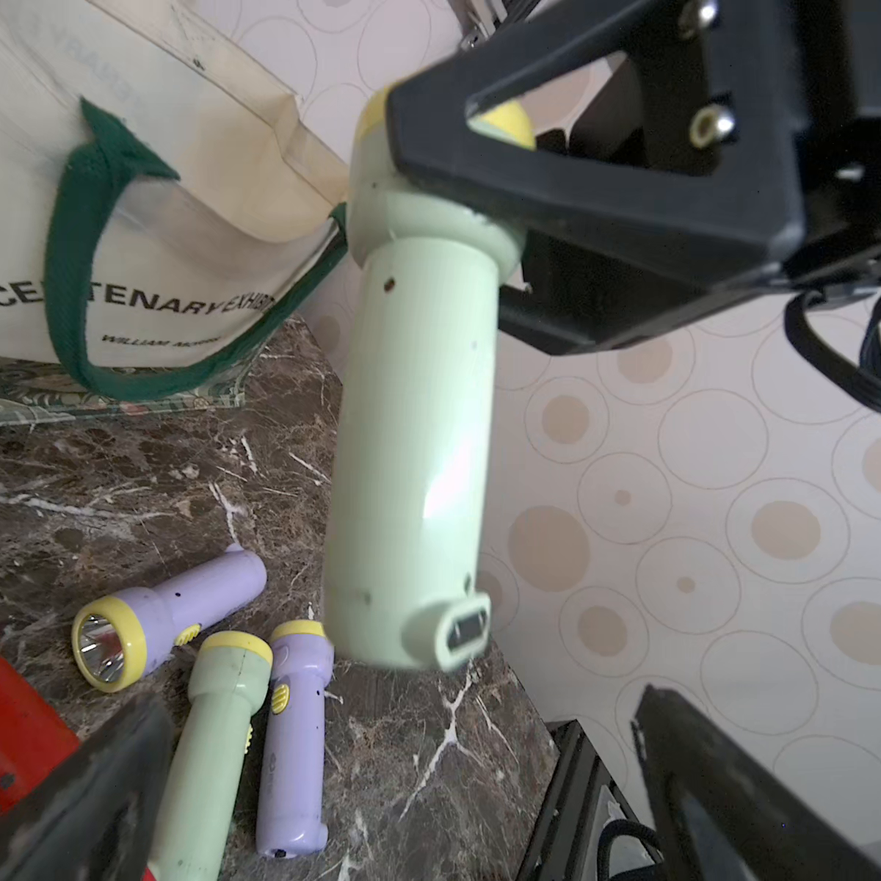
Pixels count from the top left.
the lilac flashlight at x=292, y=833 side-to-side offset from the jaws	Left by 5.8cm
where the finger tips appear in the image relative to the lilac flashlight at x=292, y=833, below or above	Above
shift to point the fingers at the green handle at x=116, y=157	Left by 9.8cm, then up by 9.3cm
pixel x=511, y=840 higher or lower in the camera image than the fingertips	Lower
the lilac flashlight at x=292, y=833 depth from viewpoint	26.7cm
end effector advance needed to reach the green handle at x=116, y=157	13.1cm
